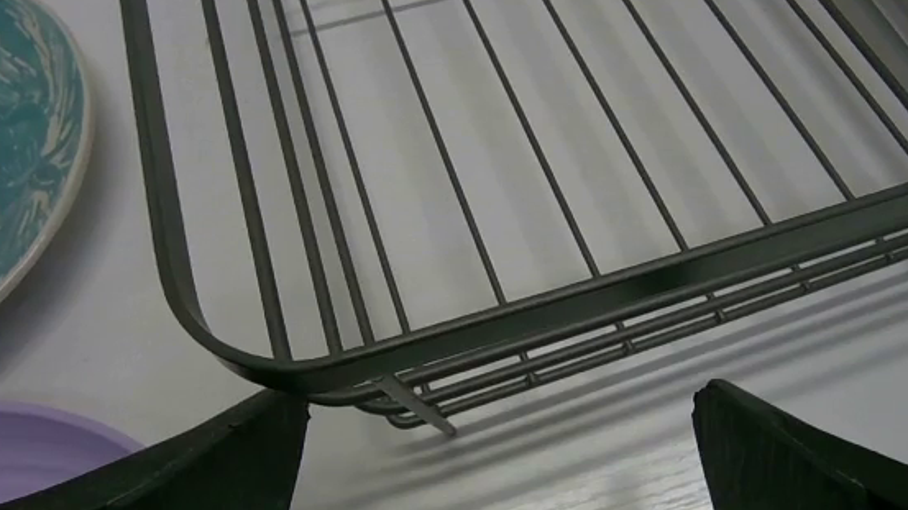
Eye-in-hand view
How far must I translate sideways so my jaws align with the plate at (32, 81)? left 17.6 centimeters
How far should I advance the hand so its fingertips are level with the plate at (32, 81)? 14.0 centimeters
